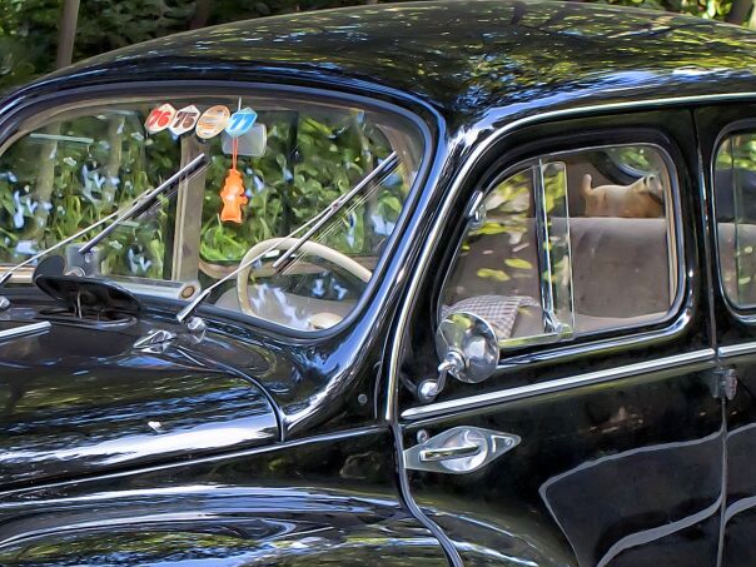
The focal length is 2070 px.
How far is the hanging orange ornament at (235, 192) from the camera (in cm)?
435.9
